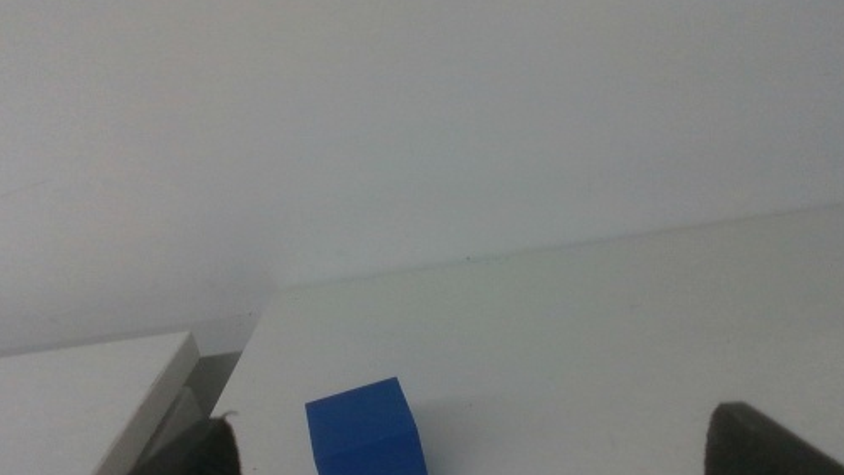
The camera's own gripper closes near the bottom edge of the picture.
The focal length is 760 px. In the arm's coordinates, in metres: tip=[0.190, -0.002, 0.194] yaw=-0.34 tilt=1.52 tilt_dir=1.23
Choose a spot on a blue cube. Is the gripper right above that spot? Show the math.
Blue cube: at (368, 458)
Going straight down, the gripper lands: below the image
Offset right in the image ≈ -0.064 m
Offset up in the image ≈ 0.194 m
Image right, in the arm's axes = (cos(yaw), sin(yaw)) = (cos(-0.34), sin(-0.34)) = (0.943, -0.333)
Image up, in the arm's axes = (-sin(yaw), cos(yaw)) = (0.333, 0.943)
Move = offset right × image right + offset up × image up = -0.064 × (0.943, -0.333) + 0.194 × (0.333, 0.943) = (0.004, 0.204) m
Target = tip + move = (0.190, -0.002) + (0.004, 0.204) = (0.194, 0.202) m
Length of the move = √(0.004² + 0.204²) = 0.204 m
Lined up (within 0.02 m)? 0.204 ≥ 0.02, so no
